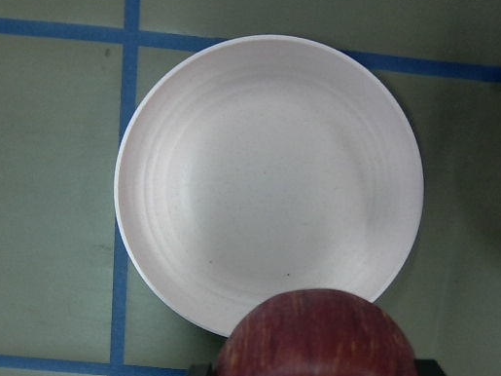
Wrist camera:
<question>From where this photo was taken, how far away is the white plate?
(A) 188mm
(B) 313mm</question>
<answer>(B)</answer>
